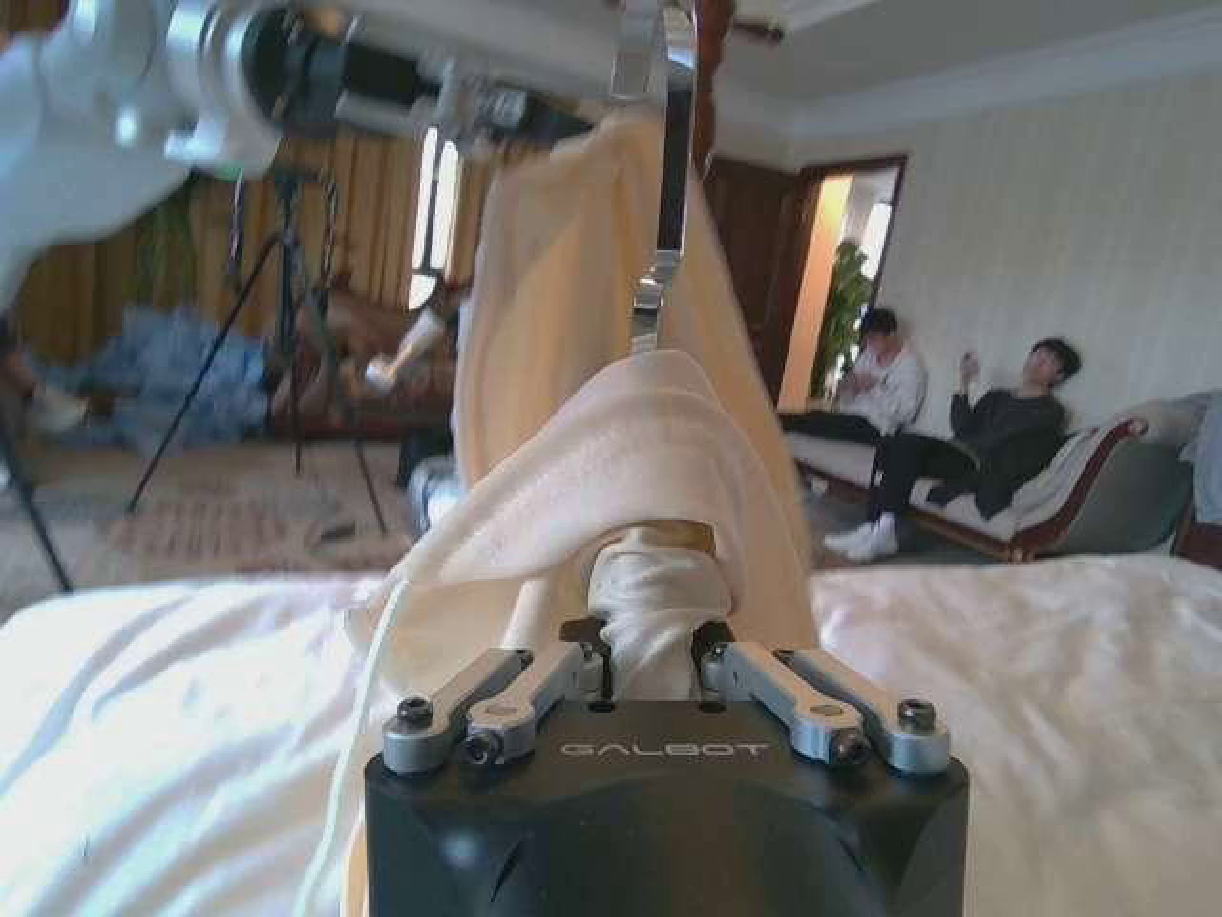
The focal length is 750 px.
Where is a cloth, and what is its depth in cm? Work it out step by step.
Location: (888, 405)
Edge pixels: (868, 420), (910, 346)
Size in pixels = √((910 - 868)² + (420 - 346)²) = 85 px
True size ≈ 47.6 cm
Depth = focal length × true size / size in pixels = 750 × 47.6 / 85 = 420.0 cm
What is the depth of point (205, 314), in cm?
373.2
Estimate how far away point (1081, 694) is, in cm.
77.5
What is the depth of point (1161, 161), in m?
3.198
